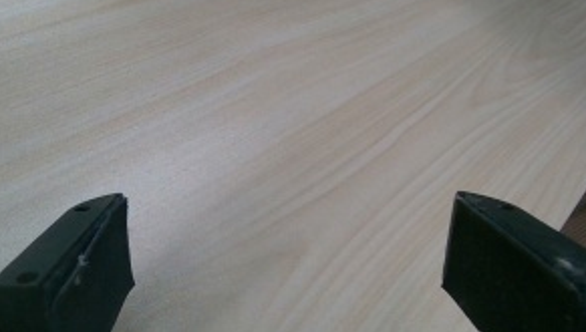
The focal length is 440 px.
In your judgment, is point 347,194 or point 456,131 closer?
point 347,194

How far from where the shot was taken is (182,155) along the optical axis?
0.153 meters

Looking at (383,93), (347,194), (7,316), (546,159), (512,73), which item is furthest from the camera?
(512,73)

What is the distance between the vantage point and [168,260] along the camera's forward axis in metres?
0.133

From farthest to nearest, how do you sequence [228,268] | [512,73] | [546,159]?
[512,73] → [546,159] → [228,268]

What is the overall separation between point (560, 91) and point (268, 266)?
23.4 cm

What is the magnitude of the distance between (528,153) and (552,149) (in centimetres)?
2.1

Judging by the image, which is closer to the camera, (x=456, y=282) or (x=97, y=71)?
(x=456, y=282)

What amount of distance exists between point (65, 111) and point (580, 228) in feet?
1.047

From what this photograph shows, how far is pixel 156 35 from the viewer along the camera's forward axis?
0.175 m

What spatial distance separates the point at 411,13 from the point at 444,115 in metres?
0.071

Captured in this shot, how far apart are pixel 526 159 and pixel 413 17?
9.9cm

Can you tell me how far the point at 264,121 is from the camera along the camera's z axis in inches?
6.96

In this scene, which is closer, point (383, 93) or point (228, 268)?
point (228, 268)

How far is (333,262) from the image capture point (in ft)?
0.521

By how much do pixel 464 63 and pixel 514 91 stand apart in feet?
0.113

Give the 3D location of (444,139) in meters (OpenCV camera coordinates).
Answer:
(0.071, -0.012, 0.218)

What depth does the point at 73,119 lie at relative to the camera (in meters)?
0.142

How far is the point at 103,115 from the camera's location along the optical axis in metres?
0.148

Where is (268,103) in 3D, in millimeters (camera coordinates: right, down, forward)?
(-10, -26, 182)

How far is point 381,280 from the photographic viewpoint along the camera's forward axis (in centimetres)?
16.4

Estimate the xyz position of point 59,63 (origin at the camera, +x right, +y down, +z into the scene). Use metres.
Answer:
(-0.083, -0.037, 0.150)

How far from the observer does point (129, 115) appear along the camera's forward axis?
15.2cm
